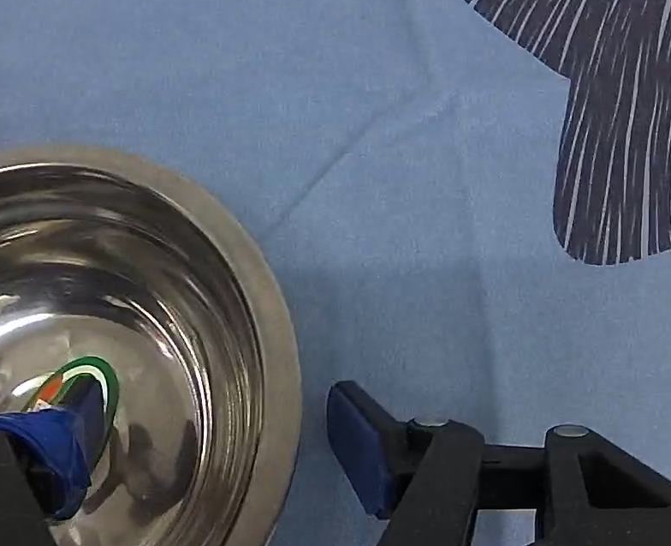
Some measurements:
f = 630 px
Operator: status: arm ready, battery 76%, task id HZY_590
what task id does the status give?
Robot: the task id is HZY_590.
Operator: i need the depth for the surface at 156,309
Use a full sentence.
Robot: The surface at 156,309 has a depth from the camera of 0.173 m.
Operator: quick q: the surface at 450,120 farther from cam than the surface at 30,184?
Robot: yes
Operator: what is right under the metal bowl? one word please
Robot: cloth
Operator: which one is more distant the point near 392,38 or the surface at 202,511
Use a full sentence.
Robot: Checking the point near 392,38 against the surface at 202,511, the farther from the camera turns out to be the point near 392,38.
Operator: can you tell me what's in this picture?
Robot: a shiny metal bowl sits on a blue cloth with a dark striped pattern, with black and blue gripper fingers reaching in at the bottom.
